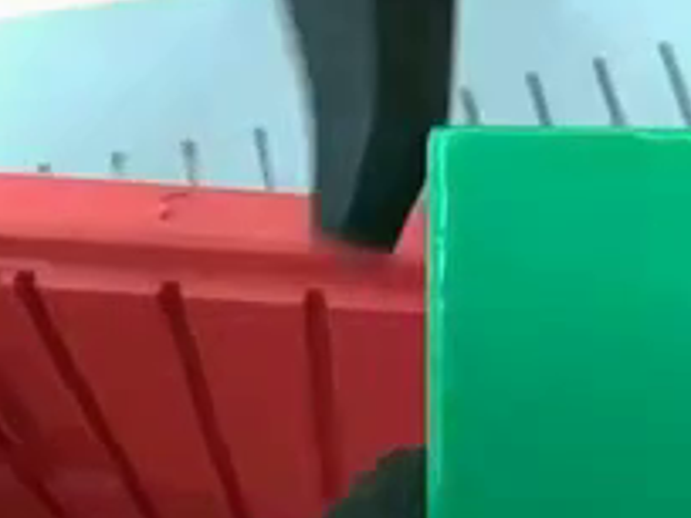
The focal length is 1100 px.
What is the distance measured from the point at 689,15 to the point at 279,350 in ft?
1.074

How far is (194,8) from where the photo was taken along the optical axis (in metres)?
0.554

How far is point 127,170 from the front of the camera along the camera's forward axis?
0.505 m

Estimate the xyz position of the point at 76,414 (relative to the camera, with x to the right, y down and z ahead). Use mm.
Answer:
(-69, 41, 299)

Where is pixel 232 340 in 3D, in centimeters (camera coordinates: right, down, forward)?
(-2.5, 1.9, 25.9)

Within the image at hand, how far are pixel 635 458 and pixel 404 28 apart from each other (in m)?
0.046

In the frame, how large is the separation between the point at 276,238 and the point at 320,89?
13.1 cm

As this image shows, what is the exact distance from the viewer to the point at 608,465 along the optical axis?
0.079m

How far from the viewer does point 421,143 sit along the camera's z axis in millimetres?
108

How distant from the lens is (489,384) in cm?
8.0

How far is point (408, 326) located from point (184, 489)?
5.10 inches

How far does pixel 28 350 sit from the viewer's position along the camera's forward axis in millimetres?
270

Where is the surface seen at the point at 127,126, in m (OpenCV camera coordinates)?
(-0.096, -0.059, 0.517)

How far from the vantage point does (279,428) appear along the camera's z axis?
30.2 cm

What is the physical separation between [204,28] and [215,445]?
0.287 meters

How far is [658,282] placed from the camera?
0.078m

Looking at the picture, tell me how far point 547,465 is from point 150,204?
0.172 metres

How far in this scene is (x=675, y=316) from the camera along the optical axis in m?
0.078
